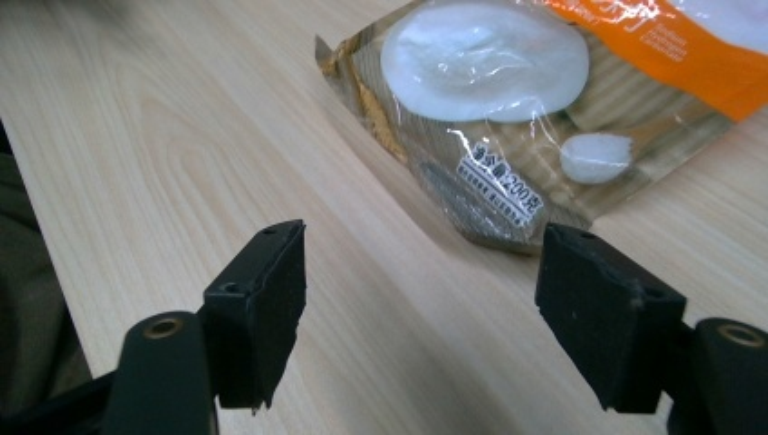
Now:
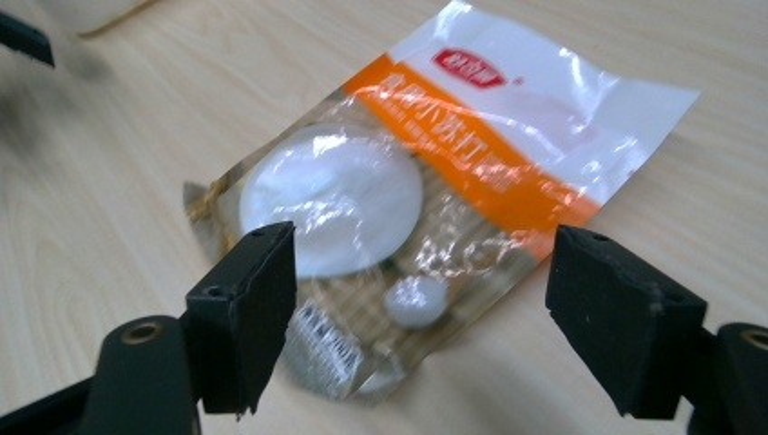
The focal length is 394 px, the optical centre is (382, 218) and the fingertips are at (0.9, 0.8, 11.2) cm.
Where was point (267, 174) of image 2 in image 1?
[410, 31]
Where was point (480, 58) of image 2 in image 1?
out of view
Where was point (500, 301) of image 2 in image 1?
[677, 171]
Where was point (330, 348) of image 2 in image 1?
[508, 190]
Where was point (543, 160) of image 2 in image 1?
[723, 32]
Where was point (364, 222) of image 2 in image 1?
[535, 72]
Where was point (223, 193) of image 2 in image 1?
[355, 51]
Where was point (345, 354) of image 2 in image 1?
[524, 197]
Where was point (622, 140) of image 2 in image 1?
out of view
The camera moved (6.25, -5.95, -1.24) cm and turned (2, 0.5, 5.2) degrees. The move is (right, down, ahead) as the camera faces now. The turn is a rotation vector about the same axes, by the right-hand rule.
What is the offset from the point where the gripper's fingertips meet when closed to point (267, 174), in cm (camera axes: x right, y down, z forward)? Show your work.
In image 1: (410, 31)
Lens distortion: small
With the camera's turn undone = (410, 31) rotated by (-2, -0.5, -5.2) degrees = (390, 46)
Shift in y = 46 - 174 = -128 px
Pixels from centre = 46 - 218 = -172 px
Depth = (focal length × move down - pixels from centre × move ahead) / shift = (394 × (-5.95) - (-172) × (-1.24)) / (-128) = (-2344.3 - 213.28) / (-128) = -2557.58 / (-128) = 20.0 cm
Right of the camera = (x - centre x) × depth / focal length = (267 - 382) × 20.0 / 394 = -5.8 cm
Down from the camera = (y - centre y) × depth / focal length = (174 - 218) × 20.0 / 394 = -2.2 cm
From the fingertips = (right, down, depth) - fingertips = (-5.8, -2.2, 20.0) - (0.9, 0.8, 11.2) = (-6.7, -3.0, 8.8) cm
Between the fingers? no
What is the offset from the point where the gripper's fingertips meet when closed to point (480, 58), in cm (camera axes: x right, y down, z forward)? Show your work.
In image 1: out of view, so can't triangulate
Depth by eye ≈ 21.9 cm
Right of the camera = (x - centre x) × depth / focal length = (480 - 382) × 21.9 / 394 = 5.4 cm
Down from the camera = (y - centre y) × depth / focal length = (58 - 218) × 21.9 / 394 = -8.9 cm
From the fingertips = (right, down, depth) - fingertips = (5.4, -8.9, 21.9) - (0.9, 0.8, 11.2) = (4.5, -9.7, 10.7) cm
Between the fingers? no
